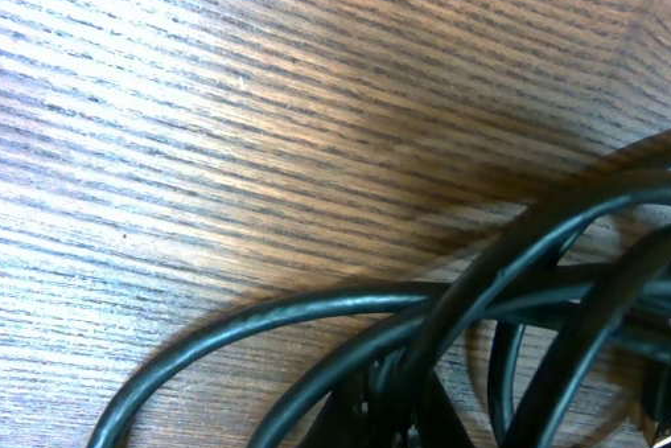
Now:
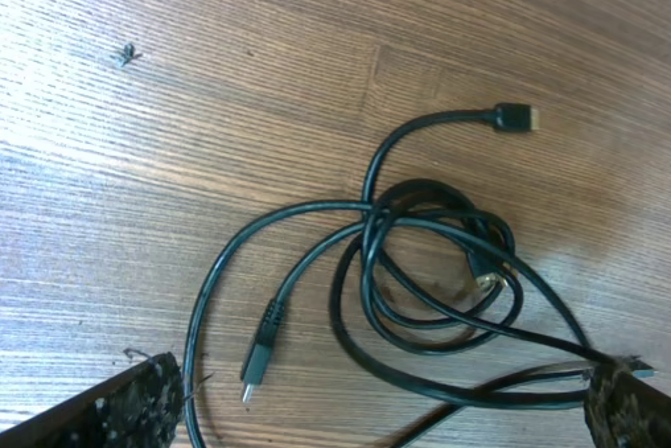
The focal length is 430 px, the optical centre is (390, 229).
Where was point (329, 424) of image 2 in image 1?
out of view
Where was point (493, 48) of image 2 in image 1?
out of view
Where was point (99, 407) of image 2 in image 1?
on the gripper
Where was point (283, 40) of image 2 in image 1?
out of view
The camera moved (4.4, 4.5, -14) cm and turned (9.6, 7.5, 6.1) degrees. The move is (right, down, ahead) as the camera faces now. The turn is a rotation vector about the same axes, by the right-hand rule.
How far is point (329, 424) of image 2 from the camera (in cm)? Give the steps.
Match in image 1: out of view, so can't triangulate
Estimated depth ≈ 25.6 cm
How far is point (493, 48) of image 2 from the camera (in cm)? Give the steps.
Match in image 1: out of view, so can't triangulate
Estimated depth ≈ 24.5 cm
